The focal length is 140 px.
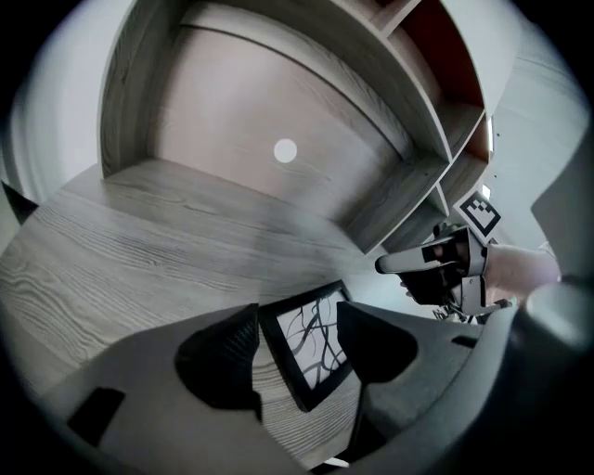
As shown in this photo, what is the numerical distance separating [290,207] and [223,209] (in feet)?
0.583

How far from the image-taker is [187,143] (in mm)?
221

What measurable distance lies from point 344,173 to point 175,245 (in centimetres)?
39.1

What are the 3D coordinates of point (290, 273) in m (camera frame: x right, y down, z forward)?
(-0.011, 0.056, 0.209)

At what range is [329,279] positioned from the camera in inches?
9.56

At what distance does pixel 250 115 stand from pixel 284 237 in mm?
257

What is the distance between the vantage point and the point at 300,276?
0.213m

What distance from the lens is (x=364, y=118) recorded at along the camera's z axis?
0.818 feet

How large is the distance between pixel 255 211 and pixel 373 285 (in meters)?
0.316

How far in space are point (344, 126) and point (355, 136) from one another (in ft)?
0.123

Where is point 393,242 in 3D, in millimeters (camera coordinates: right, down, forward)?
(425, 27, 552)

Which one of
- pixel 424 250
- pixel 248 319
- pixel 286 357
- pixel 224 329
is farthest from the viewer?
pixel 424 250

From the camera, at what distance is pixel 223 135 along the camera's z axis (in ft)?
0.767

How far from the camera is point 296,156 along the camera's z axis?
298 mm

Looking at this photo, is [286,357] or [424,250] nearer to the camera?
[286,357]

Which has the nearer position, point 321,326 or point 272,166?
point 321,326

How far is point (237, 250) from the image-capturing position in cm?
18.7

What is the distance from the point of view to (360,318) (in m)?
0.064

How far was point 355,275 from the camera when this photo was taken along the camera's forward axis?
0.295 meters

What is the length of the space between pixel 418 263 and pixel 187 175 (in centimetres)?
42.2

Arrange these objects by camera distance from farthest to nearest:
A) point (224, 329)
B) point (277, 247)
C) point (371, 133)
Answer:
point (371, 133), point (277, 247), point (224, 329)

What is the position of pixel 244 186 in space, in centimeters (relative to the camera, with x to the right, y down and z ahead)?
(-13.1, -12.4, 32.0)

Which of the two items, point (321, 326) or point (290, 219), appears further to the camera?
point (290, 219)
